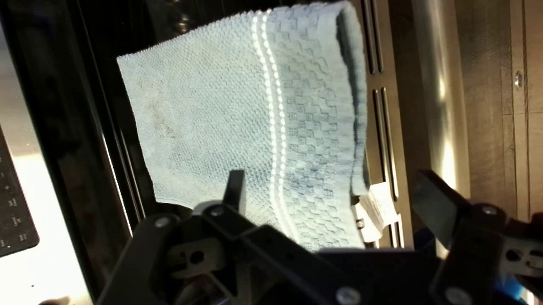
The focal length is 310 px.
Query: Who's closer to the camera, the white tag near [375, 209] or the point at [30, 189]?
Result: I'd say the white tag near [375, 209].
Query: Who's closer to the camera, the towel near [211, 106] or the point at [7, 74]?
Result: I'd say the towel near [211, 106].
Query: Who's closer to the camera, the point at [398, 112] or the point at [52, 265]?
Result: I'd say the point at [398, 112].
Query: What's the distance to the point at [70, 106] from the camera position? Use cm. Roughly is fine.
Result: That's 58 centimetres.
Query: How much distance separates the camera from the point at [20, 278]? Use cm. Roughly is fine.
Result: It's roughly 53 centimetres from the lens.
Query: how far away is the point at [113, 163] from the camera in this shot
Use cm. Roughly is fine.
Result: Roughly 63 centimetres from the viewpoint.
